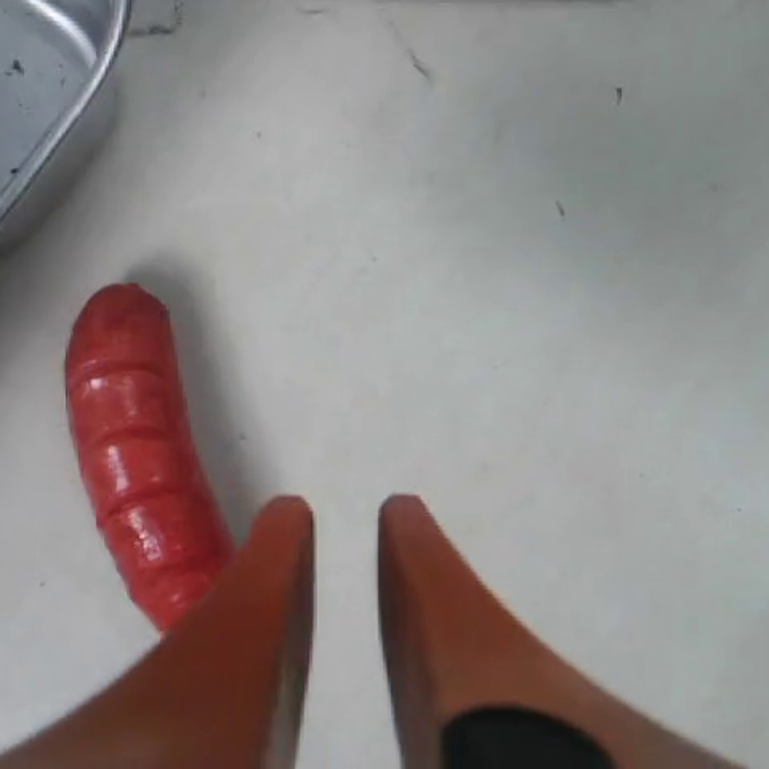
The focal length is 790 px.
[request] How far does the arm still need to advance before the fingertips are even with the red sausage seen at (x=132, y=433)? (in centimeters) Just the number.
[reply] 6.5
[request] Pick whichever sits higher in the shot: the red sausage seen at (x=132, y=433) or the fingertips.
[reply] the red sausage seen at (x=132, y=433)
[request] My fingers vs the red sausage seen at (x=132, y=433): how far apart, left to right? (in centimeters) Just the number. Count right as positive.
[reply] -5.0
